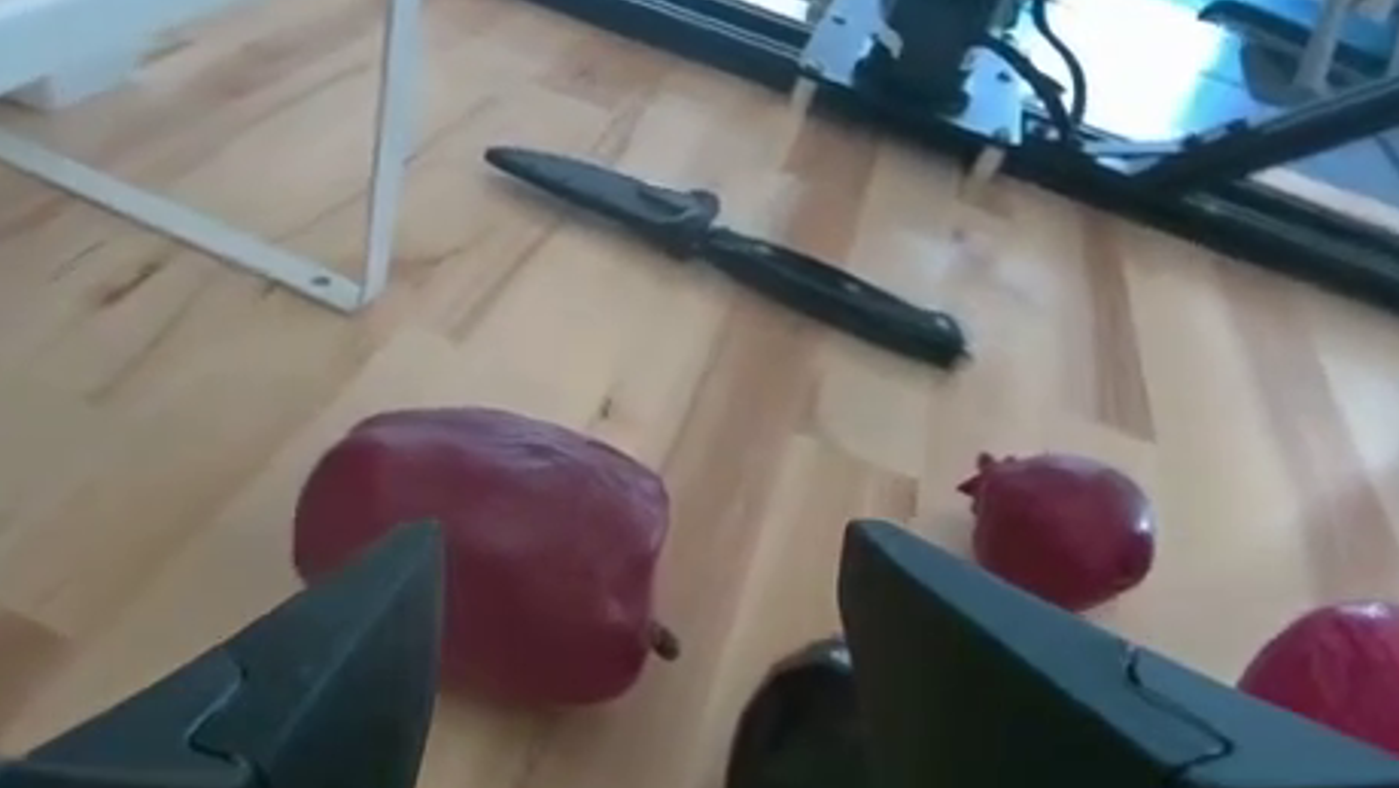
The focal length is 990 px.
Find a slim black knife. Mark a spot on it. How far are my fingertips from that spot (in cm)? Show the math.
Where the fingertips would meet: pixel (660, 565), depth: about 11.0 cm
Slim black knife: pixel (661, 214), depth: about 39.9 cm
Ahead = object depth - fingertip depth = 39.9 - 11.0 = 28.9 cm
Right of the fingertips: about 2.7 cm
Down from the fingertips: about -9.1 cm
Straight-line distance = sqrt(ahead^2 + right^2 + down^2) = sqrt(28.9^2 + 2.7^2 + (-9.1)^2) = 30.4 cm
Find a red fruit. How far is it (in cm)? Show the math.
Location: (545, 503)
Opposite edges: (458, 682), (529, 418)
Size in pixels = sqrt((529 - 458)^2 + (682 - 418)^2) = 273 px
True size: about 6.0 cm
Distance from the camera = focal length * true size / size in pixels = 990 * 6.0 / 273 = 21.8 cm
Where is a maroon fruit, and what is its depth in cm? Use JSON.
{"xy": [1385, 670], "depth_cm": 22.8}
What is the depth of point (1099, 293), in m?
0.46
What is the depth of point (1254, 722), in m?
0.06
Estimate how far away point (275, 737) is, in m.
0.06
